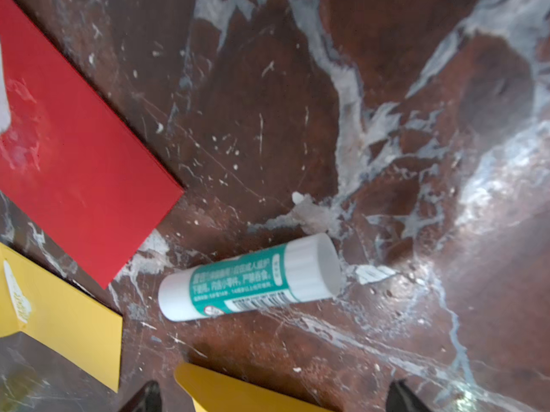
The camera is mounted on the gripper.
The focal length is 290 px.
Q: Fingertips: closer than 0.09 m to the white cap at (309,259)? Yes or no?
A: yes
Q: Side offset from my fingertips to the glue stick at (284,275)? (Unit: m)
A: 0.003 right
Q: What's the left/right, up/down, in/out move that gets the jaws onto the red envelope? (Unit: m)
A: 0.105 left, 0.048 up, 0.083 forward
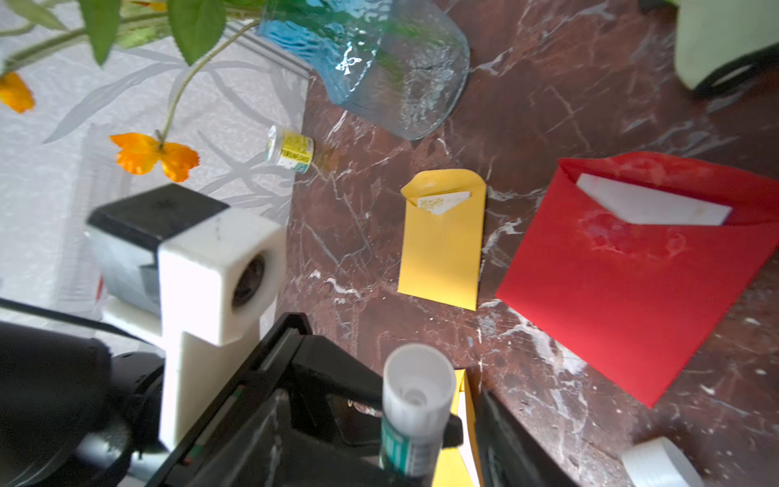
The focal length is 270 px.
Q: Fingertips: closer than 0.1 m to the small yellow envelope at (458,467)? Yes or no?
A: no
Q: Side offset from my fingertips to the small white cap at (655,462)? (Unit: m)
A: 0.141 right
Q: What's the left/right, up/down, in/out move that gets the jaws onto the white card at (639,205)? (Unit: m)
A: 0.159 right, 0.033 up, 0.100 forward
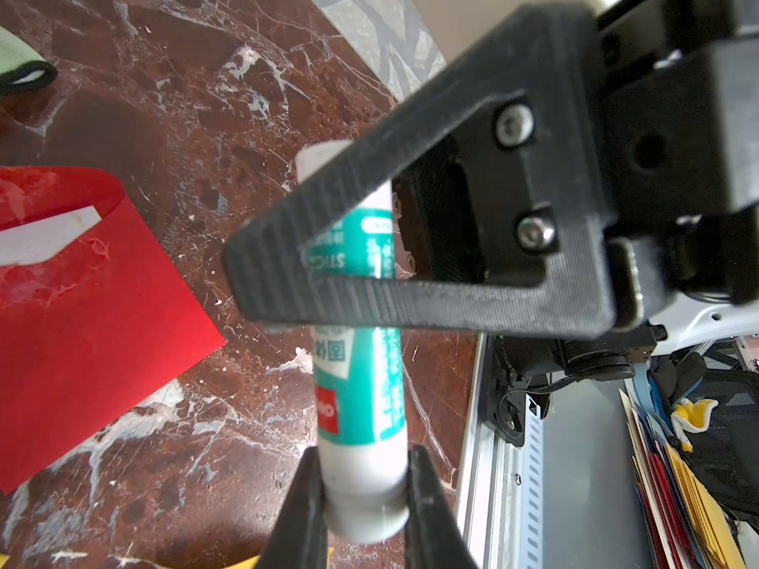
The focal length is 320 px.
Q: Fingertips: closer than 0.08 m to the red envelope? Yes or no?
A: no
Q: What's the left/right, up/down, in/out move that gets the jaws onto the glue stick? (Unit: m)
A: 0.001 left, 0.024 up, 0.012 back
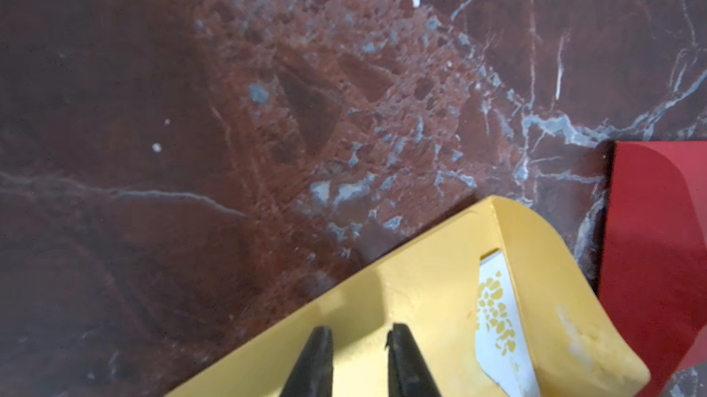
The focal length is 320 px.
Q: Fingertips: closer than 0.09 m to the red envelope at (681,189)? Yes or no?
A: no
